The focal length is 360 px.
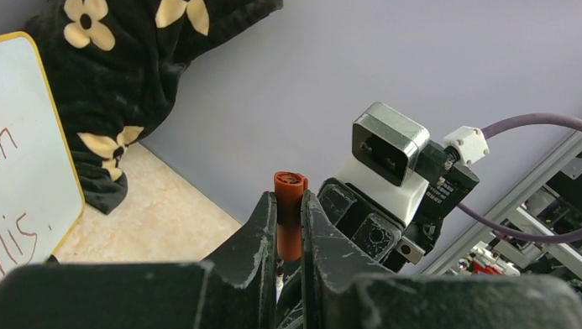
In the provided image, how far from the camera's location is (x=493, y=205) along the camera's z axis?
790mm

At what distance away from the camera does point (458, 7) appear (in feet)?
2.255

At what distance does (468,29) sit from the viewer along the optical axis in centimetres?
69.7

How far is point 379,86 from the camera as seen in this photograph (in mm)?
761

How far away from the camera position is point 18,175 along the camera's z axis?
425 millimetres

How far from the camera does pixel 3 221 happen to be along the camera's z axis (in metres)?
0.399

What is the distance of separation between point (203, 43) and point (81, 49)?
20.7cm

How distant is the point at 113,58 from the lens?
0.628 metres

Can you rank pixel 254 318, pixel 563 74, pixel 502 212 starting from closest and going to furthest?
pixel 254 318 < pixel 563 74 < pixel 502 212

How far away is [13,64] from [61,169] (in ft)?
0.519

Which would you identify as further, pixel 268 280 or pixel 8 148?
pixel 8 148

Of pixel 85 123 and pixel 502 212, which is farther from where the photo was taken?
pixel 502 212

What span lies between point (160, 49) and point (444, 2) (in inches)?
21.37

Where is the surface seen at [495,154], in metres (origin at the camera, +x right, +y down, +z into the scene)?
(0.428, -0.022, 0.758)

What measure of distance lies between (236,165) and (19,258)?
501mm

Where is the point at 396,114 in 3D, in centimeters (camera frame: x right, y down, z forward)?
(6.5, -3.1, 22.2)

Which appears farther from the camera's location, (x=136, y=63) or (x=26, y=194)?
(x=136, y=63)

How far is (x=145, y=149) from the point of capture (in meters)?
0.855

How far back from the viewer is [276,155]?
851mm

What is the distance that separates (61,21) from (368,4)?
565mm

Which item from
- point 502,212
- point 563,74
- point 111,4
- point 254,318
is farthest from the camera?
point 502,212

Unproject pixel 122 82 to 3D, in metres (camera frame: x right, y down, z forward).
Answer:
(-0.303, -0.147, 0.644)

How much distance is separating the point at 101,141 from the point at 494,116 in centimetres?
77.3
